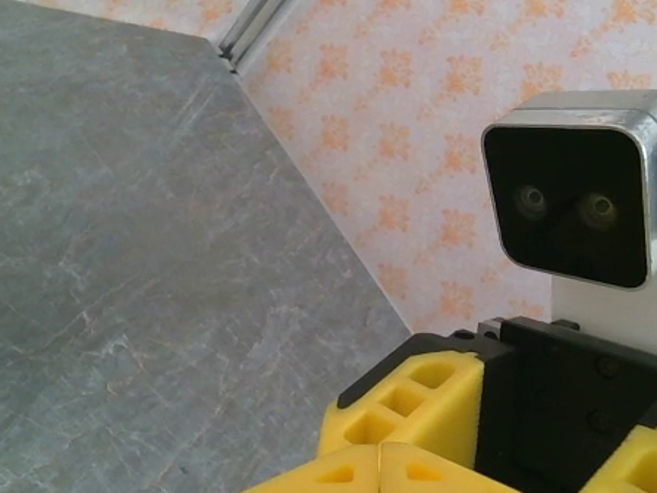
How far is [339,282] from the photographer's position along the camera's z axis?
661 millimetres

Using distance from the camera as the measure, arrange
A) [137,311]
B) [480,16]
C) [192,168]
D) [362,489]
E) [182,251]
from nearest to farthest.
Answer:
1. [362,489]
2. [137,311]
3. [182,251]
4. [192,168]
5. [480,16]

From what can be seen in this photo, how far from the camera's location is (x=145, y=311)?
0.47m

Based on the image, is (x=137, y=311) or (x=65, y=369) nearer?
(x=65, y=369)

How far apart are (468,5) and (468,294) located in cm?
35.3

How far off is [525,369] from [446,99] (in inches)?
23.71

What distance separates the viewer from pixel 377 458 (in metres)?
0.08

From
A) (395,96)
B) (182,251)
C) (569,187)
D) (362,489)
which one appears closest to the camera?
(362,489)

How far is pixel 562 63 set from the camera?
24.75 inches

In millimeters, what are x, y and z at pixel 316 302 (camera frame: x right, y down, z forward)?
(-12, 60, 611)

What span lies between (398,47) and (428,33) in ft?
0.15

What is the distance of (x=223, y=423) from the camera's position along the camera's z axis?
450 millimetres

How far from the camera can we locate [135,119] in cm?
60.1

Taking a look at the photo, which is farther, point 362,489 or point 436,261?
point 436,261

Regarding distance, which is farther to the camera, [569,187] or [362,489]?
[569,187]

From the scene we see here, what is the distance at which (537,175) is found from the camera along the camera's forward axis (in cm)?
13.9

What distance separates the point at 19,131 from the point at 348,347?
1.172ft

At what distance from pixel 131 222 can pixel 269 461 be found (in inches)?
9.23

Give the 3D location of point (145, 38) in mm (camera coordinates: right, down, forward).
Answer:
(-214, -245, 702)

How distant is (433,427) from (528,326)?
0.04 m

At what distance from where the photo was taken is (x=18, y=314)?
39.9cm

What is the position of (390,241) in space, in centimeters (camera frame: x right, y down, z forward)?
(8.6, -0.7, 78.6)

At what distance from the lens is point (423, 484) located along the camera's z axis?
74mm
